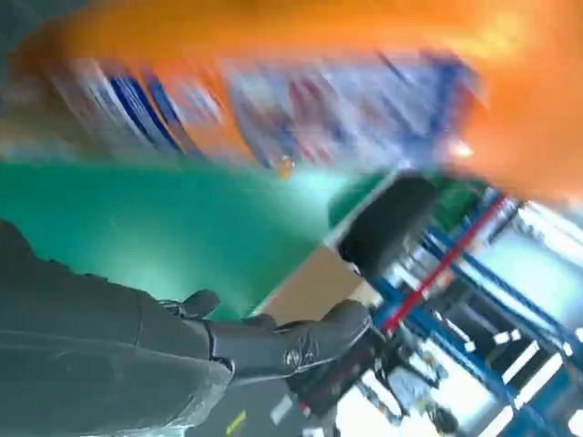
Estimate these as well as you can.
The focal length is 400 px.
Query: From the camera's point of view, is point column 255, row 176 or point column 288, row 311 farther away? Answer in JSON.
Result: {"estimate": "point column 288, row 311"}
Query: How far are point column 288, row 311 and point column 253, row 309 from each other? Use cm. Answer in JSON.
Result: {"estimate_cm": 7.8}
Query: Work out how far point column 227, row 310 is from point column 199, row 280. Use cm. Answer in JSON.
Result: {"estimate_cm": 18.3}
